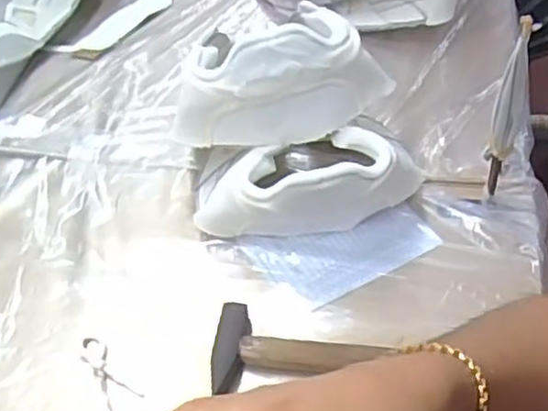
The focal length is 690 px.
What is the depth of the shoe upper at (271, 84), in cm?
56.5
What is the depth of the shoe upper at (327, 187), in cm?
57.2
